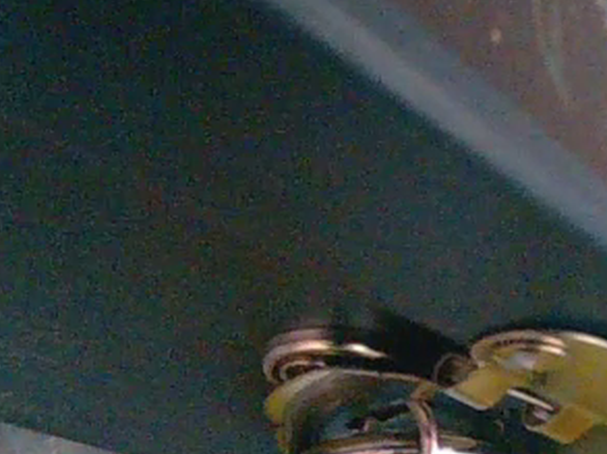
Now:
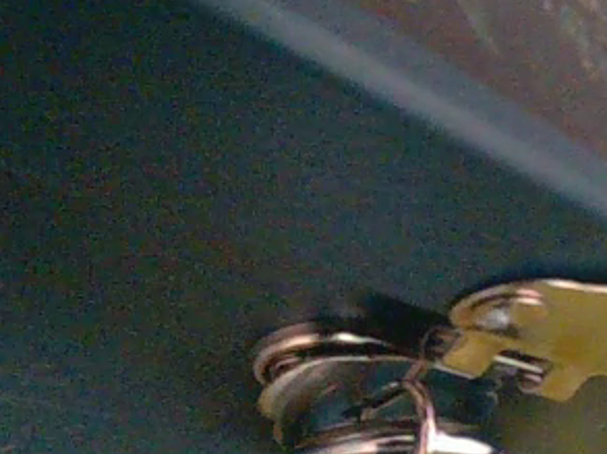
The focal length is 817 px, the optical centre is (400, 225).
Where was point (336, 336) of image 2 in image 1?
moved
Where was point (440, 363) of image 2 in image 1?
moved
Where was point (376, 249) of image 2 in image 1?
moved
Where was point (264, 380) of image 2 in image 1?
on the gripper
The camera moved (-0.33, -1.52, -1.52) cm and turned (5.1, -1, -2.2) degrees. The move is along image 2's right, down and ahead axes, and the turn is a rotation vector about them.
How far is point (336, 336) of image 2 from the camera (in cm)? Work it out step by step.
Match in image 1: it moved, so can't triangulate
Estimated depth: about 7.4 cm
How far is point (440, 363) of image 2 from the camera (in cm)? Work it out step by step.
Match in image 1: it moved, so can't triangulate
Estimated depth: about 7.3 cm
